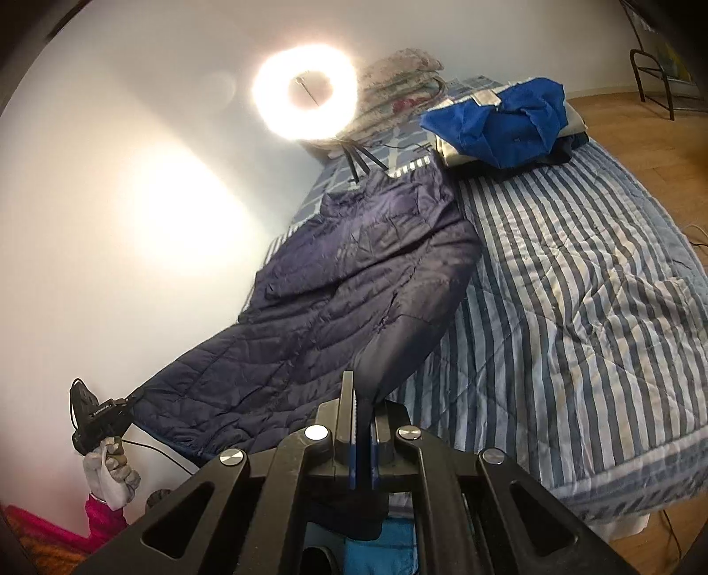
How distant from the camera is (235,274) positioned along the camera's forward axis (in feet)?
2.539

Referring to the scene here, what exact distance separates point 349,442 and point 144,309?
0.669m

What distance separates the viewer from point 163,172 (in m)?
0.587

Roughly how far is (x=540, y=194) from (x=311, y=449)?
452 mm

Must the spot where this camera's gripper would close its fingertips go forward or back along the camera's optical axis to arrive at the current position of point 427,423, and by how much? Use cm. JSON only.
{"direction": "forward", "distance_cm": 12.9}

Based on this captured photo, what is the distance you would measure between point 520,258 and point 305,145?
1293 millimetres

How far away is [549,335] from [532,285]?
6.9 cm

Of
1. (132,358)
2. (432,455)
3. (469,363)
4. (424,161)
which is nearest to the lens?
(432,455)

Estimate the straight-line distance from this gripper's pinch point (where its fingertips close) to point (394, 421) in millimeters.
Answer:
43

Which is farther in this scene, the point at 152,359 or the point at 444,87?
the point at 444,87

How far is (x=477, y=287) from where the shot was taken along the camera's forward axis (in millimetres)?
320

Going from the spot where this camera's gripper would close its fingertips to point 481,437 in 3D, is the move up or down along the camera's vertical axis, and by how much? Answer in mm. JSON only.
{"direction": "down", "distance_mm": 88}

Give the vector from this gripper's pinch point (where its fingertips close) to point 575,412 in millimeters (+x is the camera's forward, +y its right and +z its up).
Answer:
(41, 195, -59)

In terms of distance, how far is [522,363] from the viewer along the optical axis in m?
0.234

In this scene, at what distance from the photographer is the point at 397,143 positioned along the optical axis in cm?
87.6

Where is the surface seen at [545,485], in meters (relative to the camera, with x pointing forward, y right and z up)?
(0.150, 0.159, -0.150)

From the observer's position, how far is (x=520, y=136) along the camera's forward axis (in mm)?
327

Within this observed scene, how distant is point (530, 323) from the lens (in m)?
0.250

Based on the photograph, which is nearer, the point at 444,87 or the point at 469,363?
the point at 469,363

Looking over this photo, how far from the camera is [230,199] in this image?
2.618 ft

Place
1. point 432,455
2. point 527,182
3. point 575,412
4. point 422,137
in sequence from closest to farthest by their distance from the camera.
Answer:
point 432,455 < point 575,412 < point 527,182 < point 422,137

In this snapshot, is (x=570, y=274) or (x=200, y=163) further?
(x=200, y=163)

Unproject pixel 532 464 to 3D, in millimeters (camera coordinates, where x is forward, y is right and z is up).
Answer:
(171, 154, -138)

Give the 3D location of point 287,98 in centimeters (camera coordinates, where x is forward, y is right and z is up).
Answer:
(59.8, -19.2, 59.0)

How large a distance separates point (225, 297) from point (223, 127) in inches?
26.65

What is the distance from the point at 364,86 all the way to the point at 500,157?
37.27 inches

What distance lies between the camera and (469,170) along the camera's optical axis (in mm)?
442
